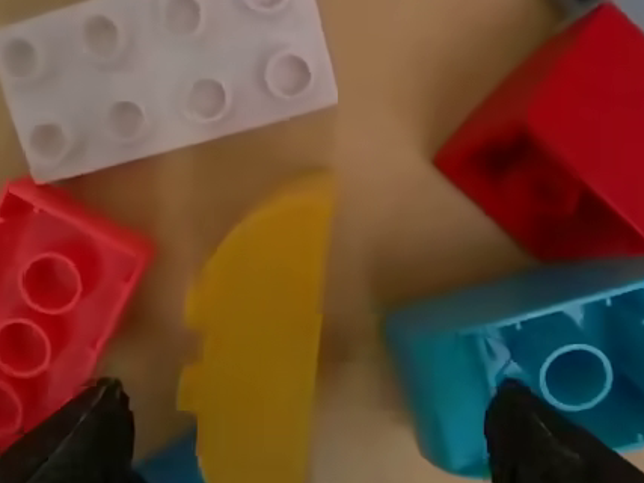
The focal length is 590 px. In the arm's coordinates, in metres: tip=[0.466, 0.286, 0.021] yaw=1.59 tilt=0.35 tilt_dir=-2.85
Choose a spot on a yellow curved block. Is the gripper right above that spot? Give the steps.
Yellow curved block: pixel (267, 346)
Spot straight below the gripper: (309, 391)
Offset right in the picture ≈ -0.007 m
Offset up in the picture ≈ 0.008 m
Picture right, in the arm's axes = (cos(yaw), sin(yaw)) = (cos(1.59), sin(1.59)) = (-0.019, 1.000)
Picture up, in the arm's axes = (-sin(yaw), cos(yaw)) = (-1.000, -0.019)
Move = offset right × picture right + offset up × picture up = -0.007 × (-0.019, 1.000) + 0.008 × (-1.000, -0.019) = (-0.008, -0.007) m
New position = tip + move = (0.466, 0.286) + (-0.008, -0.007) = (0.458, 0.279) m
Length of the move = √((-0.008)² + (-0.007)²) = 0.011 m
Lined up (within 0.02 m)? 0.011 < 0.02, so yes
